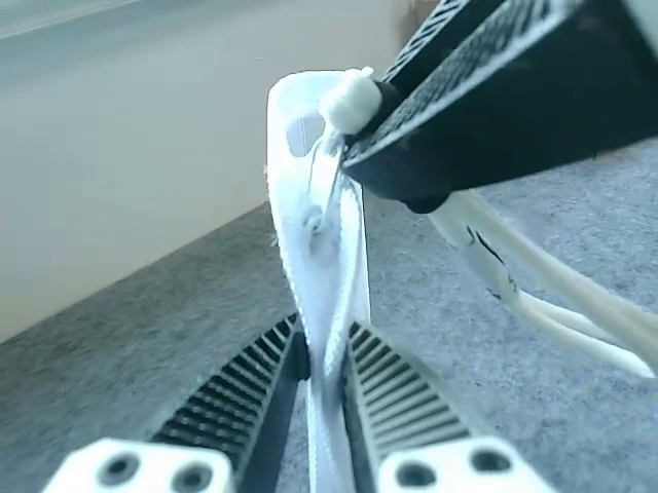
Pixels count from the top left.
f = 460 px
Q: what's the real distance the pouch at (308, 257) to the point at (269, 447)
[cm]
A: 4.6 cm
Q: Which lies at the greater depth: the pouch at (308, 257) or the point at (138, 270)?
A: the point at (138, 270)
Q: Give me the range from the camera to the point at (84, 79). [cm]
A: 38.5 cm
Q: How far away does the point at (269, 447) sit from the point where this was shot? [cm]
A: 9.7 cm
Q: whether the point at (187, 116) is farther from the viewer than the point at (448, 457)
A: yes
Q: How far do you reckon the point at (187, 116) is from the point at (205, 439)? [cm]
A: 40.6 cm
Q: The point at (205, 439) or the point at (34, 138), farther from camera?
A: the point at (34, 138)
